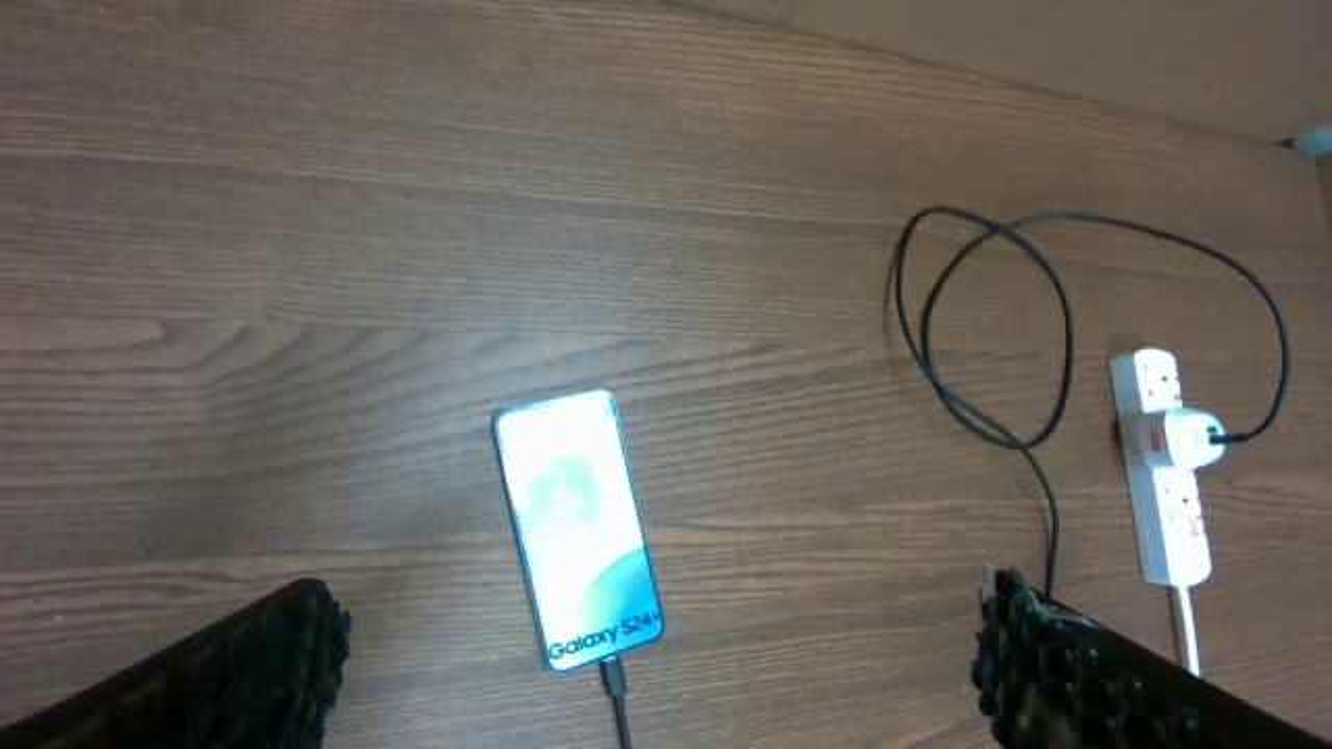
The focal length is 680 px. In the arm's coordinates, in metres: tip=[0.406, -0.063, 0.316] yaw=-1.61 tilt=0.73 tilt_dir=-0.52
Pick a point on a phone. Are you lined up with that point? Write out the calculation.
Phone: pixel (556, 435)
Where the gripper would land if lowered vertically: (447, 523)
Offset right in the image ≈ 0.059 m
Offset up in the image ≈ 0.053 m
Image right, in the arm's axes = (cos(yaw), sin(yaw)) = (cos(-1.61), sin(-1.61)) = (-0.039, -0.999)
Image up, in the arm's axes = (-sin(yaw), cos(yaw)) = (0.999, -0.039)
Move = offset right × image right + offset up × image up = 0.059 × (-0.039, -0.999) + 0.053 × (0.999, -0.039) = (0.051, -0.061) m
Target = tip + move = (0.406, -0.063) + (0.051, -0.061) = (0.457, -0.124) m
Distance to move = √(0.051² + (-0.061)²) = 0.080 m
Lined up (within 0.02 m)? 0.080 ≥ 0.02, so no
